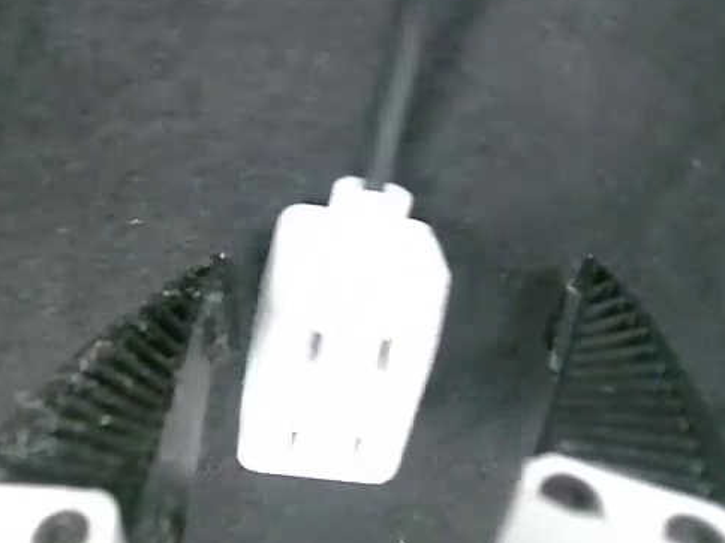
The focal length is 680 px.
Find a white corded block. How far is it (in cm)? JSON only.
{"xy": [357, 278], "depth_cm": 11.6}
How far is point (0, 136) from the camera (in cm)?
11.5
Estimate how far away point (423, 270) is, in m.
0.118
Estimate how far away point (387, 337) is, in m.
0.117
